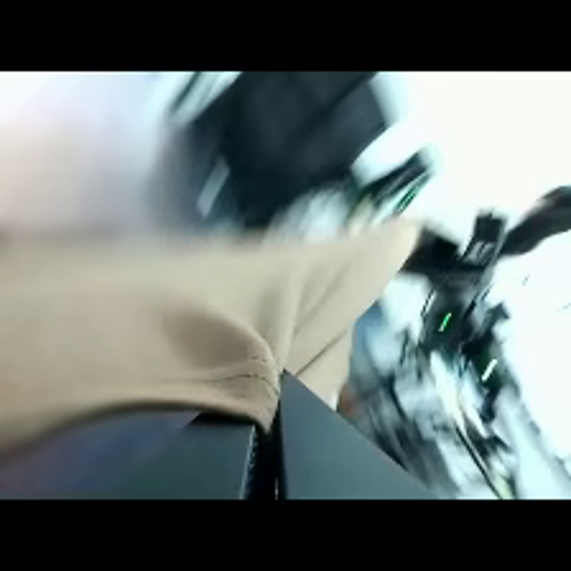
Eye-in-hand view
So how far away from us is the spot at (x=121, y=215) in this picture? 112.5 centimeters
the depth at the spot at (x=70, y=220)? 96.5 centimeters
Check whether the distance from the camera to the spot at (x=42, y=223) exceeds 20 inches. yes
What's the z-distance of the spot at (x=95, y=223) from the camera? 102.8 centimeters
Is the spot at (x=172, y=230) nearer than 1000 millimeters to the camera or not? no
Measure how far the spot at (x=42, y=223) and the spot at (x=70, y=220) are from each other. 7.5 centimeters
